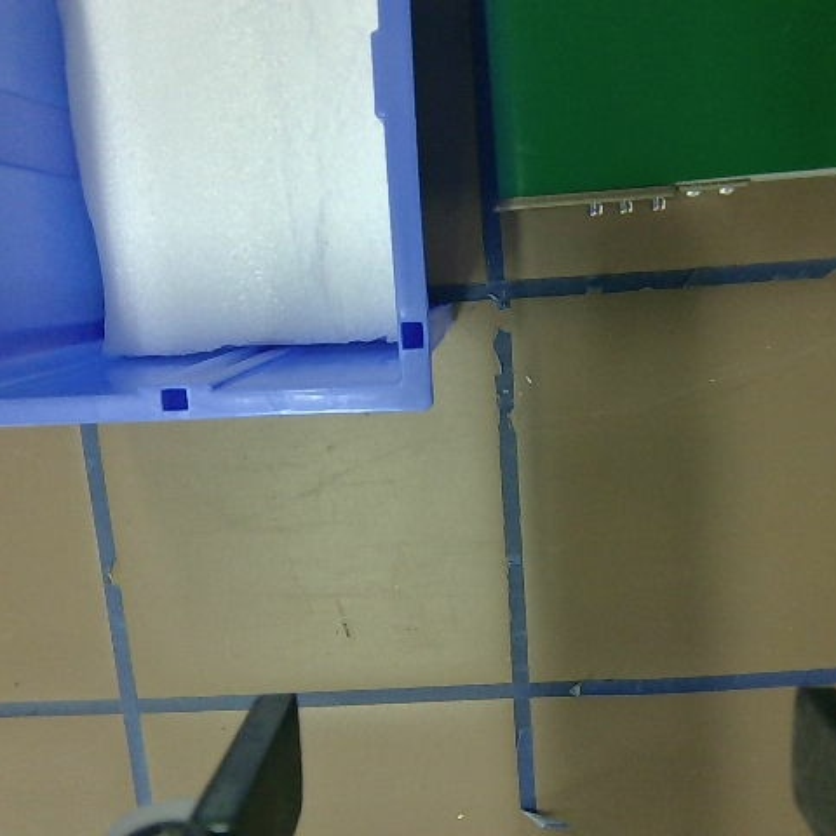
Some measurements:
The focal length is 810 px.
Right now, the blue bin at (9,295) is 313 millimetres from the gripper tips.
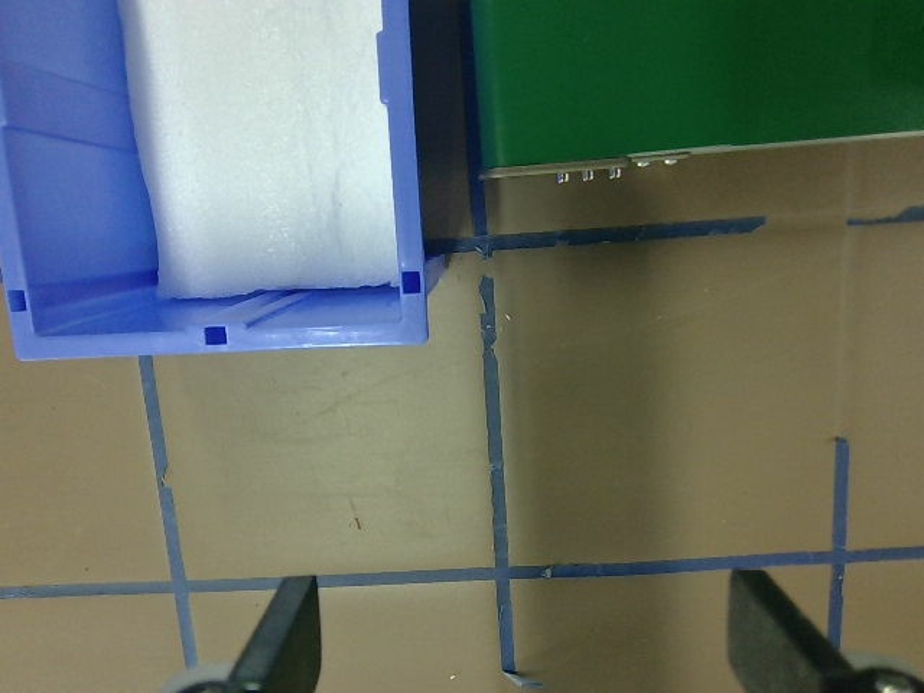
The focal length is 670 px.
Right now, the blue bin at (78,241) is 315 millimetres from the gripper tips.
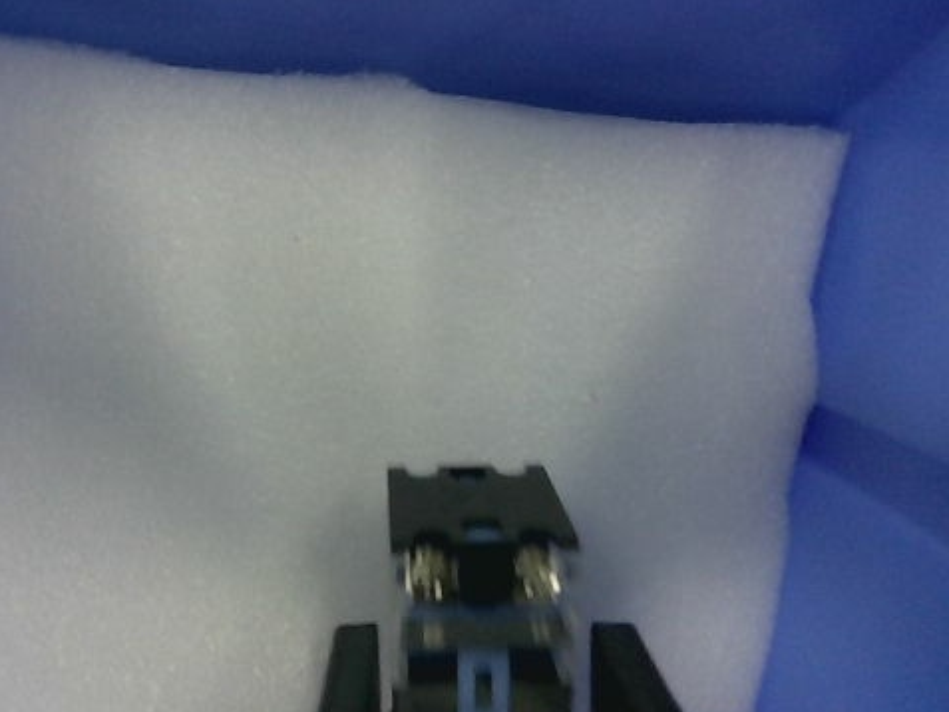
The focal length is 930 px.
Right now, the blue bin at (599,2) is 122 millimetres from the gripper tips.
